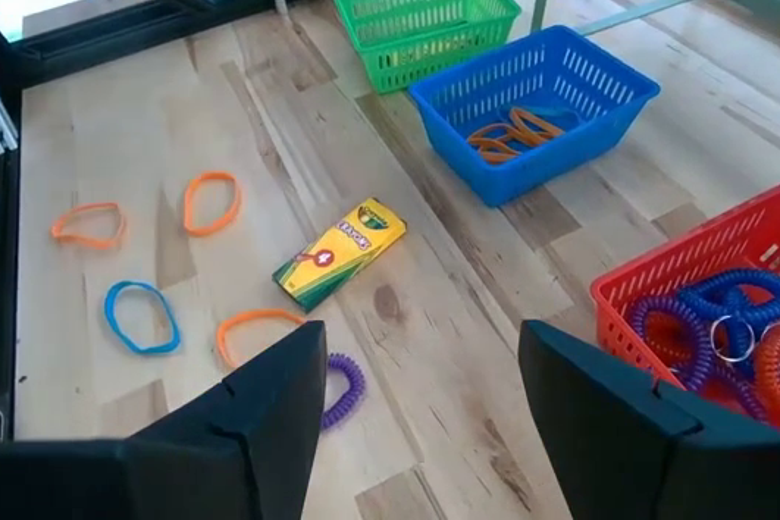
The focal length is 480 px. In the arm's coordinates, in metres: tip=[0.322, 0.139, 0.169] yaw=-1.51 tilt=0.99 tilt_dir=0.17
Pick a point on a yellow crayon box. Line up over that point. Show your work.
Yellow crayon box: at (366, 232)
Where the gripper would land: (461, 485)
Offset right in the image ≈ -0.055 m
Offset up in the image ≈ 0.167 m
Image right, in the arm's axes = (cos(yaw), sin(yaw)) = (cos(-1.51), sin(-1.51)) = (0.061, -0.998)
Image up, in the arm's axes = (-sin(yaw), cos(yaw)) = (0.998, 0.061)
Move = offset right × image right + offset up × image up = -0.055 × (0.061, -0.998) + 0.167 × (0.998, 0.061) = (0.163, 0.065) m
New position = tip + move = (0.322, 0.139) + (0.163, 0.065) = (0.485, 0.204) m
Length of the move = √(0.163² + 0.065²) = 0.175 m
Already lined up (within 0.02 m)? 0.175 ≥ 0.02, so no
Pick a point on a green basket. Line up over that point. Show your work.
Green basket: at (414, 43)
Where the gripper would land: (461, 485)
Offset right in the image ≈ -0.010 m
Offset up in the image ≈ 0.349 m
Image right, in the arm's axes = (cos(yaw), sin(yaw)) = (cos(-1.51), sin(-1.51)) = (0.061, -0.998)
Image up, in the arm's axes = (-sin(yaw), cos(yaw)) = (0.998, 0.061)
Move = offset right × image right + offset up × image up = -0.010 × (0.061, -0.998) + 0.349 × (0.998, 0.061) = (0.348, 0.031) m
New position = tip + move = (0.322, 0.139) + (0.348, 0.031) = (0.670, 0.170) m
Length of the move = √(0.348² + 0.031²) = 0.349 m
Already lined up (within 0.02 m)? 0.349 ≥ 0.02, so no
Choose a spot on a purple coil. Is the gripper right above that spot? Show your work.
Purple coil: at (342, 365)
Where the gripper would land: (461, 485)
Offset right in the image ≈ -0.068 m
Offset up in the image ≈ 0.068 m
Image right, in the arm's axes = (cos(yaw), sin(yaw)) = (cos(-1.51), sin(-1.51)) = (0.061, -0.998)
Image up, in the arm's axes = (-sin(yaw), cos(yaw)) = (0.998, 0.061)
Move = offset right × image right + offset up × image up = -0.068 × (0.061, -0.998) + 0.068 × (0.998, 0.061) = (0.064, 0.072) m
New position = tip + move = (0.322, 0.139) + (0.064, 0.072) = (0.386, 0.211) m
Length of the move = √(0.064² + 0.072²) = 0.096 m
Lined up (within 0.02 m)? 0.096 ≥ 0.02, so no
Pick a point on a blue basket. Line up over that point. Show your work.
Blue basket: at (548, 71)
Where the gripper would land: (461, 485)
Offset right in the image ≈ 0.104 m
Offset up in the image ≈ 0.327 m
Image right, in the arm's axes = (cos(yaw), sin(yaw)) = (cos(-1.51), sin(-1.51)) = (0.061, -0.998)
Image up, in the arm's axes = (-sin(yaw), cos(yaw)) = (0.998, 0.061)
Move = offset right × image right + offset up × image up = 0.104 × (0.061, -0.998) + 0.327 × (0.998, 0.061) = (0.333, -0.084) m
New position = tip + move = (0.322, 0.139) + (0.333, -0.084) = (0.655, 0.055) m
Length of the move = √(0.333² + (-0.084)²) = 0.343 m
Already lined up (within 0.02 m)? 0.343 ≥ 0.02, so no
